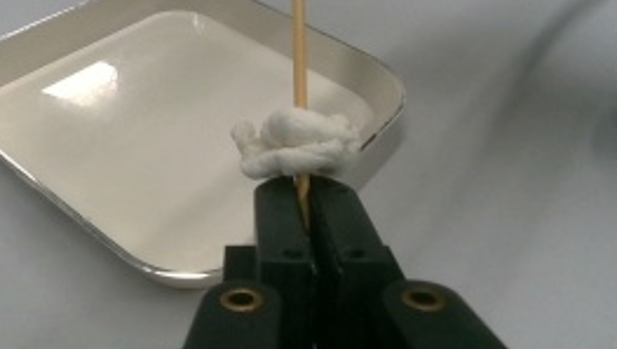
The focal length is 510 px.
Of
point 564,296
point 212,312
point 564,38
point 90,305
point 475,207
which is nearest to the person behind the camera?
point 212,312

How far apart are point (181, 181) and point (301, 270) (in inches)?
4.81

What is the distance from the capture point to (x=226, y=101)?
227 mm

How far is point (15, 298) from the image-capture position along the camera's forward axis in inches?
5.73

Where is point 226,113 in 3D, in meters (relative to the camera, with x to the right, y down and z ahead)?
(-0.036, -0.027, 0.221)

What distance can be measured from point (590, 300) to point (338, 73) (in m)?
0.139

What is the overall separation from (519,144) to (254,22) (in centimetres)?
14.0

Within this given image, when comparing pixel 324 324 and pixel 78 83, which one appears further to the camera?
pixel 78 83

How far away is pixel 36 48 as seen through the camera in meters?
0.216

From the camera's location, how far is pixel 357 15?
12.20 inches

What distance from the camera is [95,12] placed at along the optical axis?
237 mm

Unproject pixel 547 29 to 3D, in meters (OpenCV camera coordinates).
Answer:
(0.144, -0.089, 0.333)

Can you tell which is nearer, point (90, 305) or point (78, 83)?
point (90, 305)

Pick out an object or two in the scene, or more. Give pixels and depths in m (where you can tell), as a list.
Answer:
- thin wooden skewer (296, 38)
- white tray (29, 38): 0.212 m

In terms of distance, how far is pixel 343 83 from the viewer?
248 mm

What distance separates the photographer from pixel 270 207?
93mm

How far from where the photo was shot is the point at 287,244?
0.081m

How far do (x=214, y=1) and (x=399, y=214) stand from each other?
0.152 meters
